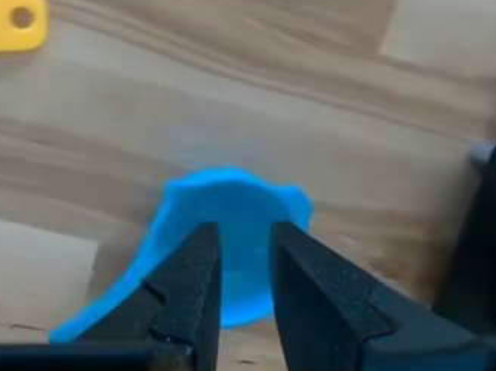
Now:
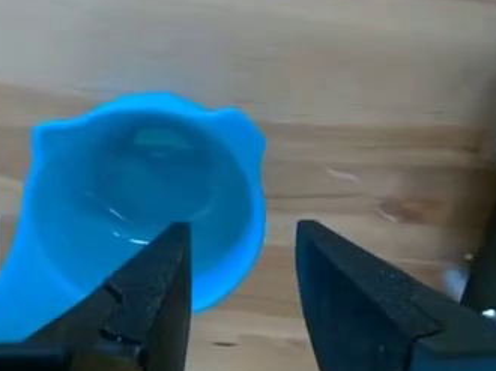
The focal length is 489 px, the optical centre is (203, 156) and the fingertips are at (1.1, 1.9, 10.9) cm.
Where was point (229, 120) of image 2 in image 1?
[293, 194]
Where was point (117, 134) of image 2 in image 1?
[216, 194]
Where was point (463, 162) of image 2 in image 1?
[427, 239]
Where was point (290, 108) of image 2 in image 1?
[318, 190]
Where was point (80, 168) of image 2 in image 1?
[188, 217]
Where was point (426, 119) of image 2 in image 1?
[404, 208]
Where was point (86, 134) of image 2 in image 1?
[195, 192]
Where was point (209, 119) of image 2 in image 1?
[280, 191]
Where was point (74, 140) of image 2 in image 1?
[189, 195]
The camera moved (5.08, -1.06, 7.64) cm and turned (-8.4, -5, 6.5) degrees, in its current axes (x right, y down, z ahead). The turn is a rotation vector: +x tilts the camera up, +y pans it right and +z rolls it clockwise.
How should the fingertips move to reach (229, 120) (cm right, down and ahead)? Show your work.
Match in image 1: (293, 194)
Lens distortion: small
Corrected for the turn = (293, 194) rotated by (8.4, 5, -6.5) degrees = (338, 109)
Shift in x = 338 - 229 = 109 px
Pixels from centre = 338 - 203 = 135 px
Depth = (focal length * move right - pixels from centre * move ahead) / shift = (489 * 5.08 - 135 * 7.64) / 109 = (2484.12 - 1031.4) / 109 = 1452.72 / 109 = 13.3 cm
Right of the camera = (x - centre x) * depth / focal length = (229 - 203) * 13.3 / 489 = 0.7 cm
Down from the camera = (y - centre y) * depth / focal length = (120 - 156) * 13.3 / 489 = -1.0 cm
From the fingertips = (right, down, depth) - fingertips = (0.7, -1.0, 13.3) - (1.1, 1.9, 10.9) = (-0.4, -2.9, 2.4) cm
Between the fingers? no
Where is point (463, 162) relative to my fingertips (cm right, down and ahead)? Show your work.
Match in image 1: (427, 239)
Lens distortion: small
Corrected for the turn = (427, 239) rotated by (8.4, 5, -6.5) degrees = (482, 140)
Shift in y = 140 - 162 = -22 px
Pixels from centre = 140 - 156 = -16 px
Depth = (focal length * move down - pixels from centre * move ahead) / shift = (489 * (-1.06) - (-16) * 7.64) / (-22) = (-518.34 - (-122.24)) / (-22) = -396.1 / (-22) = 18.0 cm
Right of the camera = (x - centre x) * depth / focal length = (463 - 203) * 18.0 / 489 = 9.6 cm
Down from the camera = (y - centre y) * depth / focal length = (162 - 156) * 18.0 / 489 = 0.2 cm
From the fingertips = (right, down, depth) - fingertips = (9.6, 0.2, 18.0) - (1.1, 1.9, 10.9) = (8.5, -1.7, 7.1) cm
Between the fingers? no
